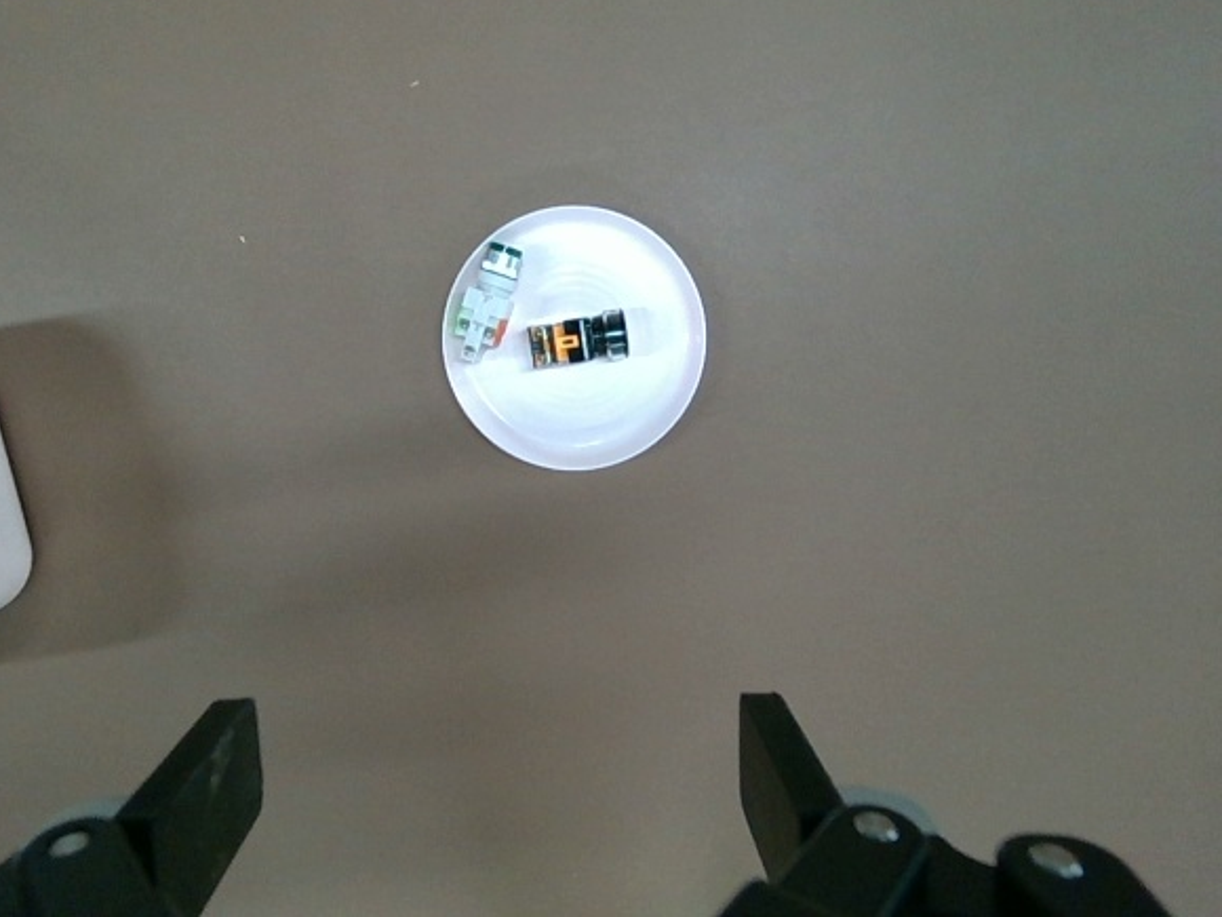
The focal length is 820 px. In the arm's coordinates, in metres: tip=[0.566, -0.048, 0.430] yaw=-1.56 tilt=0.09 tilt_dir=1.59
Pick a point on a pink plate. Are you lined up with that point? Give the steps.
Pink plate: at (580, 433)
Where the gripper would land: (584, 426)
Offset right in the image ≈ -0.003 m
Offset up in the image ≈ -0.005 m
Image right, in the arm's axes = (cos(yaw), sin(yaw)) = (cos(-1.56), sin(-1.56)) = (0.011, -1.000)
Image up, in the arm's axes = (-sin(yaw), cos(yaw)) = (1.000, 0.011)
Move = offset right · image right + offset up · image up = -0.003 · (0.011, -1.000) + (-0.005) · (1.000, 0.011) = (-0.005, 0.003) m
New position = tip + move = (0.566, -0.048) + (-0.005, 0.003) = (0.561, -0.045) m
Length of the move = √((-0.005)² + 0.003²) = 0.006 m
Lined up (within 0.02 m)? 0.006 < 0.02, so yes
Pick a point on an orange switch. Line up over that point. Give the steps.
Orange switch: at (580, 340)
Where the gripper would land: (584, 426)
Offset right in the image ≈ -0.001 m
Offset up in the image ≈ 0.063 m
Image right, in the arm's axes = (cos(yaw), sin(yaw)) = (cos(-1.56), sin(-1.56)) = (0.011, -1.000)
Image up, in the arm's axes = (-sin(yaw), cos(yaw)) = (1.000, 0.011)
Move = offset right · image right + offset up · image up = -0.001 · (0.011, -1.000) + 0.063 · (1.000, 0.011) = (0.063, 0.002) m
New position = tip + move = (0.566, -0.048) + (0.063, 0.002) = (0.629, -0.046) m
Length of the move = √(0.063² + 0.002²) = 0.063 m
Lined up before moving (within 0.02 m)? 0.063 ≥ 0.02, so no
